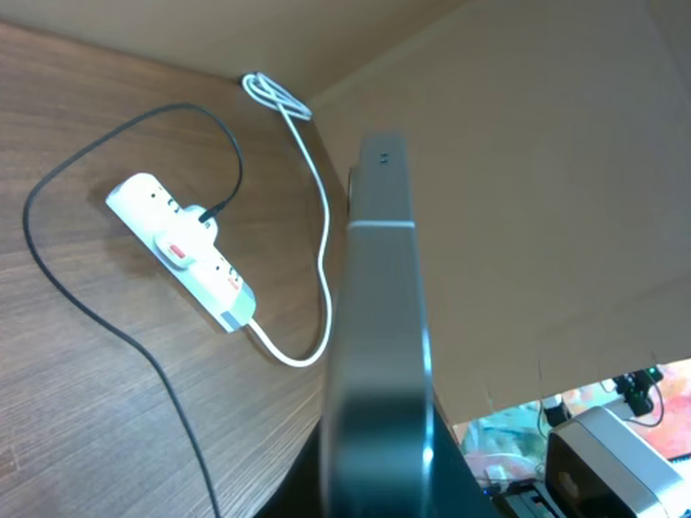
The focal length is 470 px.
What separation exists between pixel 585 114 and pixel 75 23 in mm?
777

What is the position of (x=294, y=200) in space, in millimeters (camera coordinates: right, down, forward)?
(-88, -102, 827)

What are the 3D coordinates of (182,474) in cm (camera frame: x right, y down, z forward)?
(-15.4, 20.4, 44.8)

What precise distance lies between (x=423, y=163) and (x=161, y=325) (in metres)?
0.62

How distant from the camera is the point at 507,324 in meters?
0.94

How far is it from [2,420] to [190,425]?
0.17 metres

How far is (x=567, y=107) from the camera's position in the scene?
81.4cm

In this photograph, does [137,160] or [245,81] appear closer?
[137,160]

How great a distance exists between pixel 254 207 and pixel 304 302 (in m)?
0.17

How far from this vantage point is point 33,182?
441 mm

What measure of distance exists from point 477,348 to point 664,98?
1.901 ft

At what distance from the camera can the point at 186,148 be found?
0.64m

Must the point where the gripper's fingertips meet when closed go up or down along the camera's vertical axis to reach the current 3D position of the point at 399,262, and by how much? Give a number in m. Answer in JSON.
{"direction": "up", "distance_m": 0.033}

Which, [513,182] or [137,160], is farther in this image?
[513,182]

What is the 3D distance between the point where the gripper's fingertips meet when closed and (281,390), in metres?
0.54

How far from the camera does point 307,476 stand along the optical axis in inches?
2.94

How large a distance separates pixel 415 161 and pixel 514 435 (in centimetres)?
197.5

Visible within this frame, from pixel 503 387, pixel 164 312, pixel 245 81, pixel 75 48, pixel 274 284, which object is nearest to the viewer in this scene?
pixel 164 312

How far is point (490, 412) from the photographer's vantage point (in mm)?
1001

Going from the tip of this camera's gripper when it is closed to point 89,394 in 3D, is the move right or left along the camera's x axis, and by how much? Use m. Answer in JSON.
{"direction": "left", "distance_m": 0.222}

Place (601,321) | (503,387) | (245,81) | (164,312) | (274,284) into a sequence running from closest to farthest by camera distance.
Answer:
(164,312)
(274,284)
(245,81)
(601,321)
(503,387)

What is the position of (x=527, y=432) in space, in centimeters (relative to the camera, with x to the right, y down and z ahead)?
(95.5, 91.0, 237.4)

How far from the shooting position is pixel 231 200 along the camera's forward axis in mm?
664

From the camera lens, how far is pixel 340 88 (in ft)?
3.17

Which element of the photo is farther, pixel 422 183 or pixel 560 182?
pixel 422 183

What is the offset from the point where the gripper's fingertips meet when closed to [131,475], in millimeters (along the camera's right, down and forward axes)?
(-188, 152, 314)

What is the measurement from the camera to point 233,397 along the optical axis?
0.54 metres
